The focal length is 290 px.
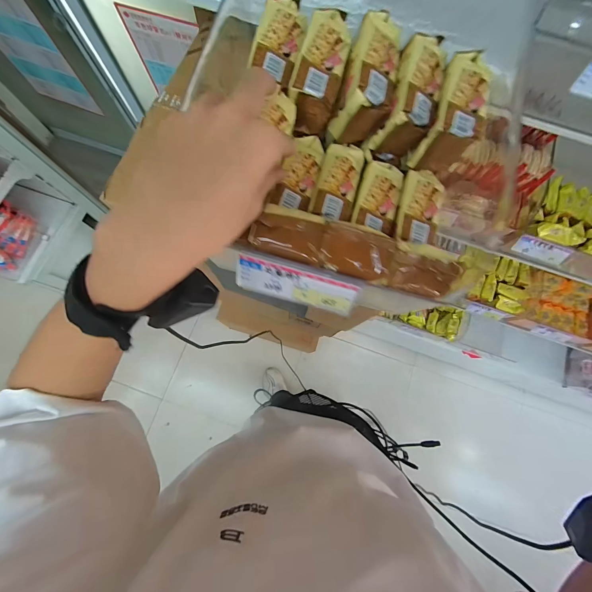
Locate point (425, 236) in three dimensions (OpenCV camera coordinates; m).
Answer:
(0.131, -0.060, 0.295)

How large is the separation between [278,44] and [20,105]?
6.875 feet

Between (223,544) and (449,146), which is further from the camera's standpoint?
(449,146)

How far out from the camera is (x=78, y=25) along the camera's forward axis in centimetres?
101.2

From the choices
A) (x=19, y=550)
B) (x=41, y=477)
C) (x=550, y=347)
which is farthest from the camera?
(x=550, y=347)

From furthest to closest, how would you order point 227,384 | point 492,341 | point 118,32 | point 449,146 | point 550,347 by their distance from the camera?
point 227,384, point 492,341, point 550,347, point 118,32, point 449,146

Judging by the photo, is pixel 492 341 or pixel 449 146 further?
pixel 492 341

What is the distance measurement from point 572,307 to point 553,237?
0.530m

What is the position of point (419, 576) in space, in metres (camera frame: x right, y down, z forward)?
(0.090, 0.204, 0.213)

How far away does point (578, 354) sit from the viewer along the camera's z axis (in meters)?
1.149

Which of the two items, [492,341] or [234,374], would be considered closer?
[492,341]

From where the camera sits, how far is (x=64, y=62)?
123.5cm

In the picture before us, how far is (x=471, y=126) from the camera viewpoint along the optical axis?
256 mm

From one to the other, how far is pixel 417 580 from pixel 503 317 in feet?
2.873

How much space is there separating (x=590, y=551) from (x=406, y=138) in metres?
0.430

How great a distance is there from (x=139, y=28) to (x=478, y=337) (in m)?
1.785

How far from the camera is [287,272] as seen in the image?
0.245m

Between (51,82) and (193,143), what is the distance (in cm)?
190.7

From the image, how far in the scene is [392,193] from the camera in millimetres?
307

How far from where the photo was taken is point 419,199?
301mm

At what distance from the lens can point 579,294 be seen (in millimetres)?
927

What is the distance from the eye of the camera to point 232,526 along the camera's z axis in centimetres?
22.4

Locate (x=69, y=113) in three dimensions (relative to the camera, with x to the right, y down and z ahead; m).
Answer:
(-1.304, -1.050, 1.683)
